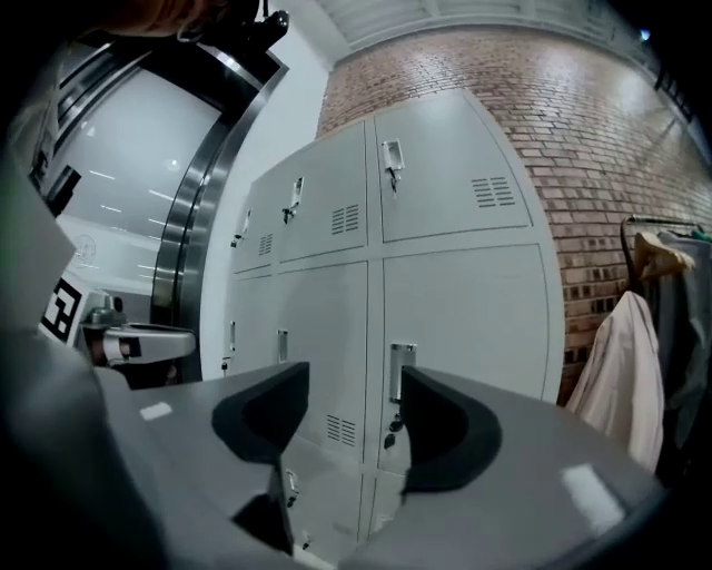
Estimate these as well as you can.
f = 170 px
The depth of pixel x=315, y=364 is 337mm.
